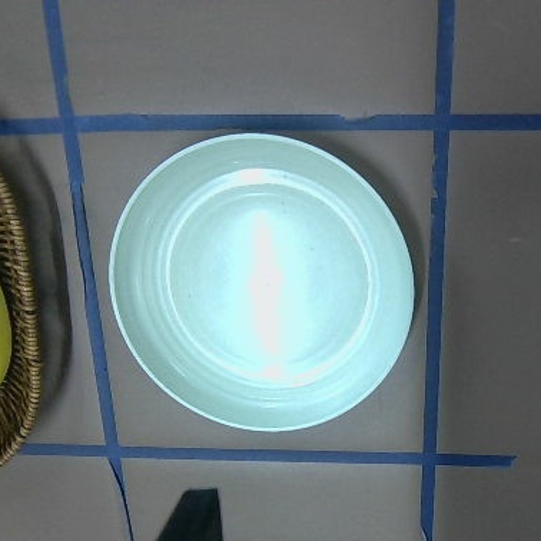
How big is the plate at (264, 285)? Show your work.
Real size ≈ 19.6 cm
Edge pixels: (110, 282), (412, 282)
Apparent size = 412 − 110 = 302 px
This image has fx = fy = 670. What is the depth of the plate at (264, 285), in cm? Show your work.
Depth = focal length × real size / apparent size = 670 × 19.6 / 302 = 43.5 cm
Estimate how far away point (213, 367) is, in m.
0.463
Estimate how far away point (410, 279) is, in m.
0.429
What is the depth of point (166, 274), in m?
0.445
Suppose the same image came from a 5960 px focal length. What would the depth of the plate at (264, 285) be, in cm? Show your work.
Depth = focal length × real size / apparent size = 5960 × 19.6 / 302 = 386.8 cm
